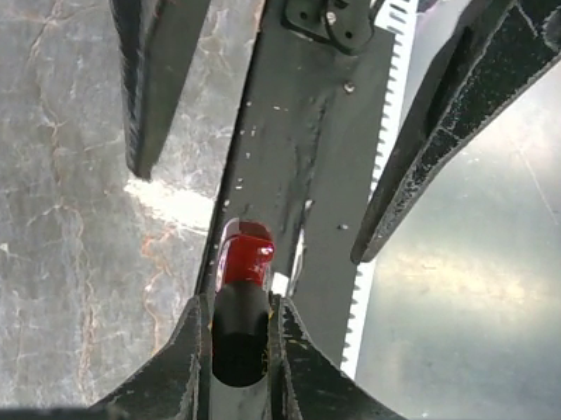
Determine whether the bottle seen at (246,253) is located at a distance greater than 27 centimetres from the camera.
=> No.
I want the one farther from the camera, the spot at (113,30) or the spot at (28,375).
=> Of the spot at (113,30) and the spot at (28,375), the one sitting further away is the spot at (113,30).
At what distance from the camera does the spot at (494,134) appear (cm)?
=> The distance from the camera to the spot at (494,134) comes out to 50.1 centimetres.
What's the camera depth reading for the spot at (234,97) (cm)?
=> The spot at (234,97) appears at a camera distance of 40.5 centimetres.
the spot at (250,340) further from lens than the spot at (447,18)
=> No.
